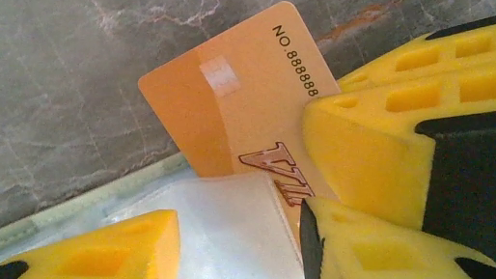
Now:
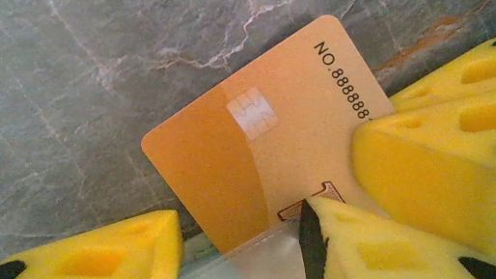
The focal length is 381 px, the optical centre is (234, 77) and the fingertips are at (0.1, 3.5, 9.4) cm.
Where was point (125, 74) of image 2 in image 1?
[123, 24]
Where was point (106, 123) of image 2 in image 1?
[105, 60]
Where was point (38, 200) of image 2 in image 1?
[45, 116]
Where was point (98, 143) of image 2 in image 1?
[97, 75]
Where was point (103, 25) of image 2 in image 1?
out of view
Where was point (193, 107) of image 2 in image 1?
[175, 62]
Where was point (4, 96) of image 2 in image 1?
[27, 31]
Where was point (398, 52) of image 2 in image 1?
[334, 28]
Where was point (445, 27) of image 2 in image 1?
[371, 12]
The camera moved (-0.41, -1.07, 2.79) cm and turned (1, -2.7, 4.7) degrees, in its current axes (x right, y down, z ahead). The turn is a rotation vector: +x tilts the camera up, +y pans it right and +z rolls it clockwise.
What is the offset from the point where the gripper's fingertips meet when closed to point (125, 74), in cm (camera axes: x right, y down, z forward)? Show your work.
Match in image 1: (123, 24)
Lens distortion: small
Without the rotation = (123, 24) rotated by (-1, 2.7, -4.7) degrees = (139, 40)
Parallax in y = 40 − 74 = -34 px
Pixels from centre = 40 − 77 = -37 px
Depth = (focal length × move down − pixels from centre × move ahead) ÷ parallax = (381 × (-1.07) − (-37) × 2.79) ÷ (-34) = (-407.67 − (-103.23)) ÷ (-34) = -304.44 ÷ (-34) = 9.0 cm
Right of the camera = (x − centre x) × depth ÷ focal length = (125 − 234) × 9.0 ÷ 381 = -2.6 cm
Down from the camera = (y − centre y) × depth ÷ focal length = (74 − 77) × 9.0 ÷ 381 = -0.1 cm
From the fingertips = (right, down, depth) − fingertips = (-2.6, -0.1, 9.0) − (0.1, 3.5, 9.4) = (-2.7, -3.6, -0.4) cm
Between the fingers? no
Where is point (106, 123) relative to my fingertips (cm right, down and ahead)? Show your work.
Match in image 1: (105, 60)
Lens distortion: small
Without the rotation = (105, 60) rotated by (-1, 2.7, -4.7) degrees = (124, 77)
Parallax in y = 77 − 123 = -46 px
Pixels from centre = 77 − 77 = 0 px
Depth = (focal length × move down − pixels from centre × move ahead) ÷ parallax = (381 × (-1.07) − 0 × 2.79) ÷ (-46) = (-407.67 − 0) ÷ (-46) = -407.67 ÷ (-46) = 8.9 cm
Right of the camera = (x − centre x) × depth ÷ focal length = (106 − 234) × 8.9 ÷ 381 = -3.0 cm
Down from the camera = (y − centre y) × depth ÷ focal length = (123 − 77) × 8.9 ÷ 381 = 1.1 cm
From the fingertips = (right, down, depth) − fingertips = (-3.0, 1.1, 8.9) − (0.1, 3.5, 9.4) = (-3.1, -2.4, -0.5) cm
Between the fingers? no
